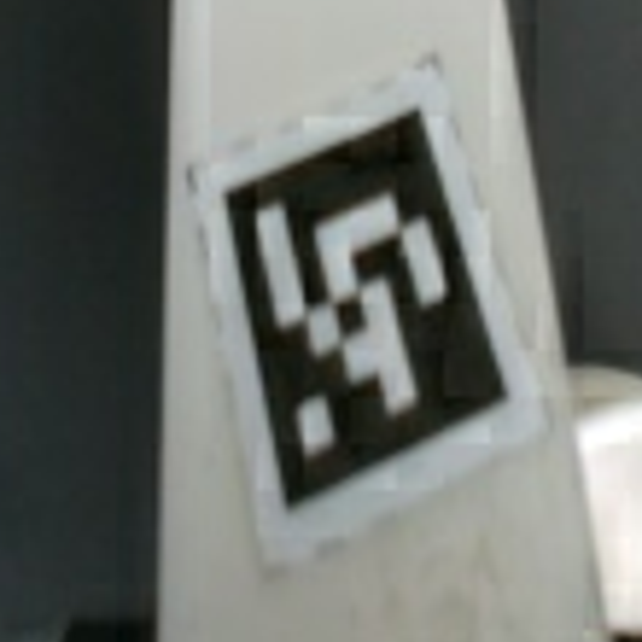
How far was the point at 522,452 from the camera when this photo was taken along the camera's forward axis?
0.08m

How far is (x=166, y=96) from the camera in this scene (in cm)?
17.3

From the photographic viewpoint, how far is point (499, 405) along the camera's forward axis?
8.1cm

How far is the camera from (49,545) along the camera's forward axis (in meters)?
0.17

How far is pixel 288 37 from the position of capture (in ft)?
0.31

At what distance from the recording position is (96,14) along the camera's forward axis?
171mm

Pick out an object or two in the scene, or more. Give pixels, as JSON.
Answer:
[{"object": "leg", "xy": [364, 318]}]

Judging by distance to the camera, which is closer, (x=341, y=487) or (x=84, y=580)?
(x=341, y=487)

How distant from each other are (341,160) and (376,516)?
2.1 centimetres

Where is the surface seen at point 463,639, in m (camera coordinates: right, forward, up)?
(0.012, 0.076, -0.014)

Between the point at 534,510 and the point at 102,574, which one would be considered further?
the point at 102,574

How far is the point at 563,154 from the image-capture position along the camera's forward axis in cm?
18.4

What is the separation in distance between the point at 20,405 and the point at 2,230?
0.061ft

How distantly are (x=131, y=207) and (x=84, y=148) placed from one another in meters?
0.01

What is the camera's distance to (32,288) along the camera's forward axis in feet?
0.56

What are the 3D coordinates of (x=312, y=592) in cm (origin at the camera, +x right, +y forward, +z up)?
(-0.1, 7.7, -1.3)
